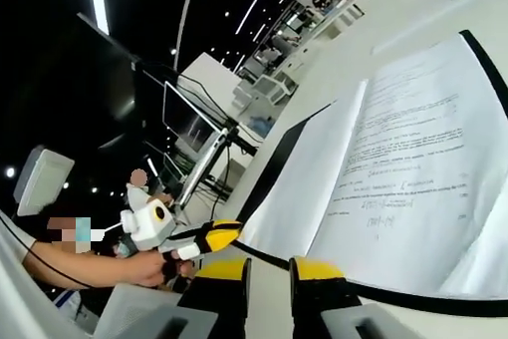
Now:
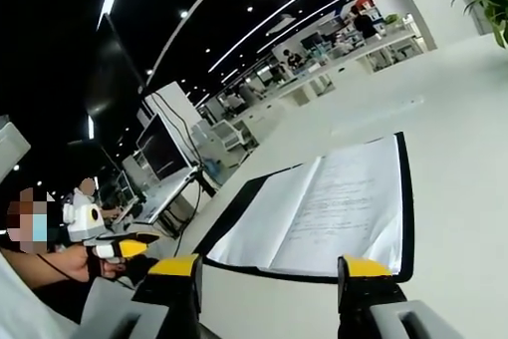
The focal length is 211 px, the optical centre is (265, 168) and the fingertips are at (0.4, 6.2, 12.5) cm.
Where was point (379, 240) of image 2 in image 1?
[491, 223]
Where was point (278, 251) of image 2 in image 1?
[316, 235]
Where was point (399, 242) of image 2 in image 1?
out of view
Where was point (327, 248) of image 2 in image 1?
[393, 235]
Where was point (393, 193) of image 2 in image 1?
[498, 119]
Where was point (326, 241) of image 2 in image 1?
[391, 221]
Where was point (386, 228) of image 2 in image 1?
[502, 196]
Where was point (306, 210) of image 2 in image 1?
[354, 163]
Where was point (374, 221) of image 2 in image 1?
[476, 179]
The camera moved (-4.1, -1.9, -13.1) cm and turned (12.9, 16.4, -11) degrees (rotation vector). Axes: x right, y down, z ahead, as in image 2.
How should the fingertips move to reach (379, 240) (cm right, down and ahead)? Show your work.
In image 1: (491, 223)
Lens distortion: too large to triangulate
Depth by eye ≈ 20.7 cm
Right of the camera ≈ 13.0 cm
Down from the camera ≈ 8.3 cm
From the fingertips = (right, down, depth) - fingertips = (13.0, 8.3, 20.7) - (0.4, 6.2, 12.5) = (12.6, 2.1, 8.2) cm
Would closing now pinch that exact spot? no
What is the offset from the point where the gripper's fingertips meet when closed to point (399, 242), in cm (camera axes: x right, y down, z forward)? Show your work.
In image 1: out of view, so can't triangulate
Depth by eye ≈ 19.0 cm
Right of the camera ≈ 14.9 cm
Down from the camera ≈ 8.3 cm
From the fingertips = (right, down, depth) - fingertips = (14.9, 8.3, 19.0) - (0.4, 6.2, 12.5) = (14.5, 2.1, 6.5) cm
Would closing now pinch that exact spot? no
